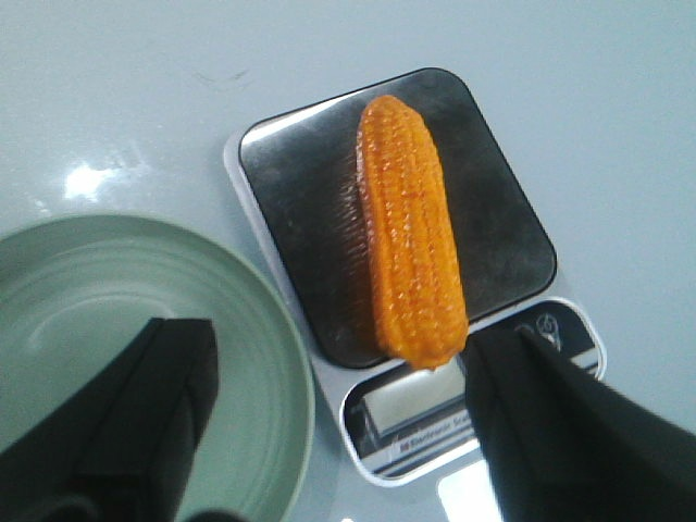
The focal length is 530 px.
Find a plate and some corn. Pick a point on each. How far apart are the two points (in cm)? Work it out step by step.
Plate: pixel (85, 277), depth: about 27.6 cm
Corn: pixel (419, 309), depth: about 22.6 cm
Offset across the image: about 16.5 cm
Depth offset = 27.6 - 22.6 = 5.0 cm
Total distance = sqrt(offset across the image^2 + depth offset^2) = sqrt(16.5^2 + 5.0^2) = 17.2 cm
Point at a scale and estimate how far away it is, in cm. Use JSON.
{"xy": [402, 418], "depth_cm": 26.3}
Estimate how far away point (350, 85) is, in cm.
33.8
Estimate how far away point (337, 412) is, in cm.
25.9
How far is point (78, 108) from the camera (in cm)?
31.1
